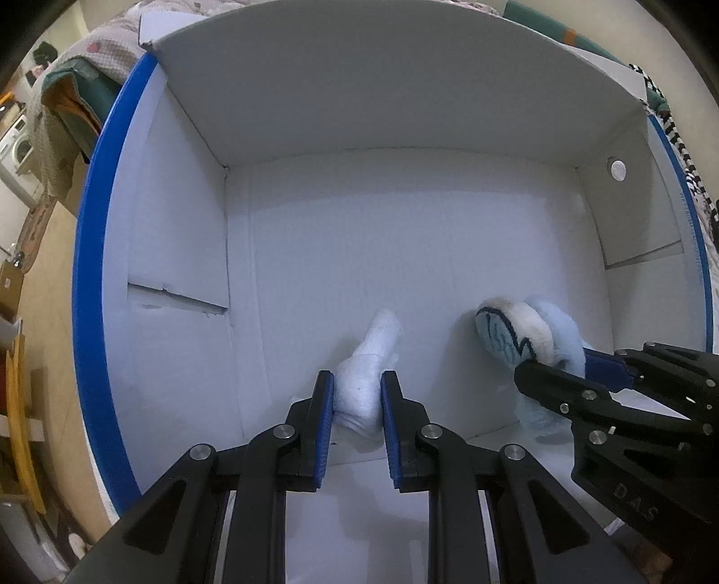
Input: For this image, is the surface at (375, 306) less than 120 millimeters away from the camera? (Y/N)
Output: N
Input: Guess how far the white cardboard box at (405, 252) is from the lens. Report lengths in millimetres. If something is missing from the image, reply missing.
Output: 172
